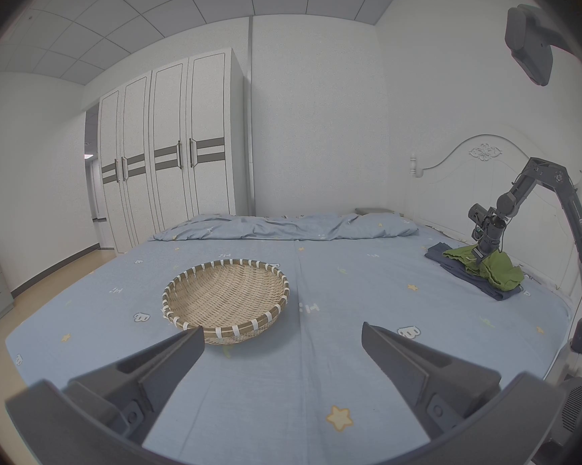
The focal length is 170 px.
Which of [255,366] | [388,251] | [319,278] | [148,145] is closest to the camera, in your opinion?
[255,366]

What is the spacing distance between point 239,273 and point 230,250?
29.1 centimetres

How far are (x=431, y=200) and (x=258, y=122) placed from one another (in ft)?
5.787

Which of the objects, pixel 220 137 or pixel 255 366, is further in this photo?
pixel 220 137

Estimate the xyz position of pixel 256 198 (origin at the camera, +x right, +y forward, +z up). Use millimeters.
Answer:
(-382, 1887, 382)

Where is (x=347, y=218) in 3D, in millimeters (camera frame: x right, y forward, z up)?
(343, 1039, 87)

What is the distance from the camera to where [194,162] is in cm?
126.5

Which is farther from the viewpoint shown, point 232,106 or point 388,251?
point 232,106

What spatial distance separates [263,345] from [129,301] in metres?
0.428

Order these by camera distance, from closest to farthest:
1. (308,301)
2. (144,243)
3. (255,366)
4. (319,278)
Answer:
(255,366) < (308,301) < (319,278) < (144,243)

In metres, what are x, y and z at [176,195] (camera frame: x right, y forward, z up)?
(-0.989, 1.327, 0.337)

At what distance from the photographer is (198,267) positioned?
0.428m

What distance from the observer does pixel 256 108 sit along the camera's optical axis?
1.621m

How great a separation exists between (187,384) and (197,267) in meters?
0.293

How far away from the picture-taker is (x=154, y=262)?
614 millimetres

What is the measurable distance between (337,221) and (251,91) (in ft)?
5.572

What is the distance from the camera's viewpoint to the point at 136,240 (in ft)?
4.681

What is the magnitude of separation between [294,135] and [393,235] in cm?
142.6

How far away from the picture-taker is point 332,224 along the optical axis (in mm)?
965

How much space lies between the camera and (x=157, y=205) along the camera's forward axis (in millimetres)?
1341

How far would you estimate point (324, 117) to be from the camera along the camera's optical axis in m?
1.685

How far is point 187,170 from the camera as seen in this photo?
1.280 metres

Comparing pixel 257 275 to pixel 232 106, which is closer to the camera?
pixel 257 275
